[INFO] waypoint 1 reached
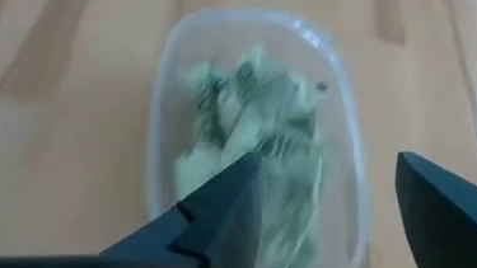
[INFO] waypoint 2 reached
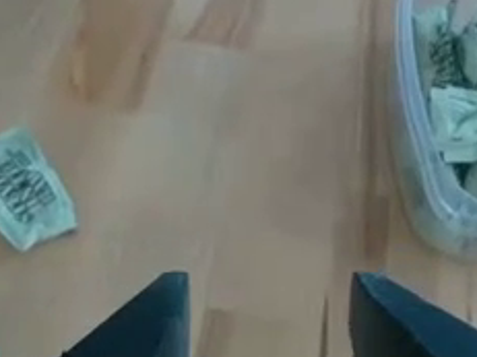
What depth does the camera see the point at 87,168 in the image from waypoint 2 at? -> 26.9 cm
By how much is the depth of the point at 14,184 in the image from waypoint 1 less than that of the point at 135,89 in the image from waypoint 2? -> 7.8 cm
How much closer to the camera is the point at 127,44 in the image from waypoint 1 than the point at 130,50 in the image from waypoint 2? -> 4.9 cm
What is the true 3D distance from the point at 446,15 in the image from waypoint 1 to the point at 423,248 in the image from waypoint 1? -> 28.3 cm
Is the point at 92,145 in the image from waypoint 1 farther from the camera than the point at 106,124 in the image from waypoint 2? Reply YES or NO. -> NO
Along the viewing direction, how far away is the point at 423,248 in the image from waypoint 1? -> 8.5 cm
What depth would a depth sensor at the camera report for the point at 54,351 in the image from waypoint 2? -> 22.8 cm
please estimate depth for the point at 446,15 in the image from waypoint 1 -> 30.8 cm
